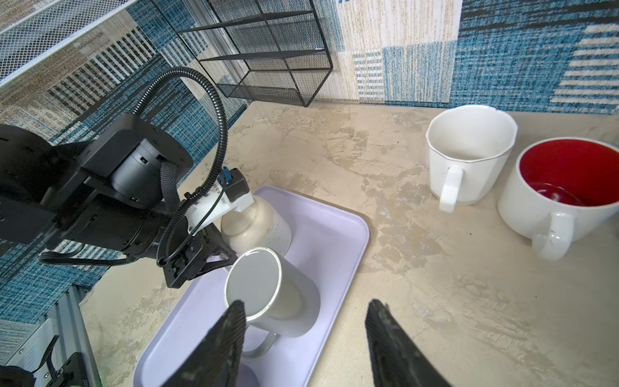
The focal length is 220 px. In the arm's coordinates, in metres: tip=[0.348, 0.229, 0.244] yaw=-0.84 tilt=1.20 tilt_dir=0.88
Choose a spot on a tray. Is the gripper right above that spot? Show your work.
Tray: at (329, 231)
Where the gripper would land: (375, 360)
Offset right in the image ≈ -0.037 m
Offset up in the image ≈ 0.166 m
Image right, in the arm's axes = (cos(yaw), sin(yaw)) = (cos(-0.84), sin(-0.84)) = (0.667, -0.745)
Image up, in the arm's axes = (-sin(yaw), cos(yaw)) = (0.745, 0.667)
Move = offset right · image right + offset up · image up = -0.037 · (0.667, -0.745) + 0.166 · (0.745, 0.667) = (0.099, 0.138) m
Goal = tip + move = (0.348, 0.229) + (0.099, 0.138) = (0.447, 0.367) m
Length of the move = √(0.099² + 0.138²) = 0.170 m
Lined up (within 0.02 m)? 0.170 ≥ 0.02, so no
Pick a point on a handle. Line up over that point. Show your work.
Handle: at (551, 245)
Where the gripper would land: (375, 360)
Offset right in the image ≈ 0.190 m
Offset up in the image ≈ 0.073 m
Image right, in the arm's axes = (cos(yaw), sin(yaw)) = (cos(-0.84), sin(-0.84)) = (0.667, -0.745)
Image up, in the arm's axes = (-sin(yaw), cos(yaw)) = (0.745, 0.667)
Move = offset right · image right + offset up · image up = 0.190 · (0.667, -0.745) + 0.073 · (0.745, 0.667) = (0.181, -0.093) m
Goal = tip + move = (0.348, 0.229) + (0.181, -0.093) = (0.529, 0.136) m
Length of the move = √(0.181² + (-0.093)²) = 0.203 m
Lined up already (within 0.02 m)? 0.203 ≥ 0.02, so no
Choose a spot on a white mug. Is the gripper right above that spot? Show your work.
White mug: at (471, 132)
Where the gripper would land: (375, 360)
Offset right in the image ≈ 0.179 m
Offset up in the image ≈ 0.209 m
Image right, in the arm's axes = (cos(yaw), sin(yaw)) = (cos(-0.84), sin(-0.84)) = (0.667, -0.745)
Image up, in the arm's axes = (-sin(yaw), cos(yaw)) = (0.745, 0.667)
Move = offset right · image right + offset up · image up = 0.179 · (0.667, -0.745) + 0.209 · (0.745, 0.667) = (0.275, 0.006) m
Goal = tip + move = (0.348, 0.229) + (0.275, 0.006) = (0.623, 0.235) m
Length of the move = √(0.275² + 0.006²) = 0.275 m
Lined up (within 0.02 m)? 0.275 ≥ 0.02, so no
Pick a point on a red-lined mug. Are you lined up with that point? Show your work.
Red-lined mug: at (553, 163)
Where the gripper would land: (375, 360)
Offset right in the image ≈ 0.247 m
Offset up in the image ≈ 0.161 m
Image right, in the arm's axes = (cos(yaw), sin(yaw)) = (cos(-0.84), sin(-0.84)) = (0.667, -0.745)
Image up, in the arm's axes = (-sin(yaw), cos(yaw)) = (0.745, 0.667)
Move = offset right · image right + offset up · image up = 0.247 · (0.667, -0.745) + 0.161 · (0.745, 0.667) = (0.285, -0.077) m
Goal = tip + move = (0.348, 0.229) + (0.285, -0.077) = (0.633, 0.152) m
Length of the move = √(0.285² + (-0.077)²) = 0.295 m
Lined up (within 0.02 m)? 0.295 ≥ 0.02, so no
